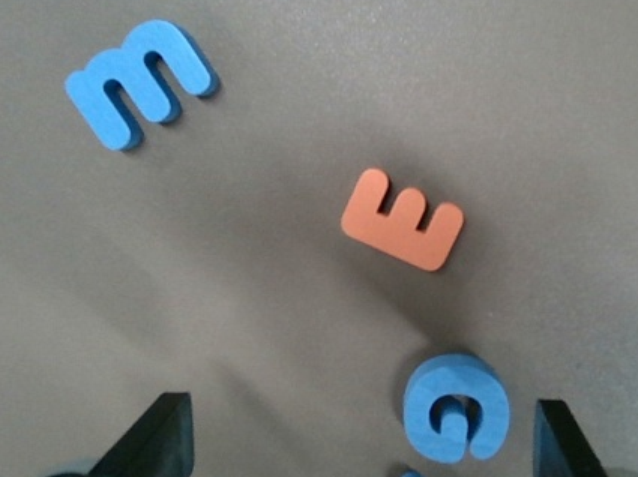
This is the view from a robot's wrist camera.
how do i move the hand so it points straight at the blue letter at x=128, y=68, left/right and up/down
(Unit: millimetres) Answer in a sentence.

In the plane perpendicular to the gripper's axis, the tool must move to align with the blue letter at x=128, y=68 by 64 millimeters to the left and 100 millimeters up.

How far away does the blue letter at x=128, y=68 sit from the point where this was shot? (Unit: millimetres) Answer in a sentence.

The distance between the lens and the blue letter at x=128, y=68 is 158 millimeters.

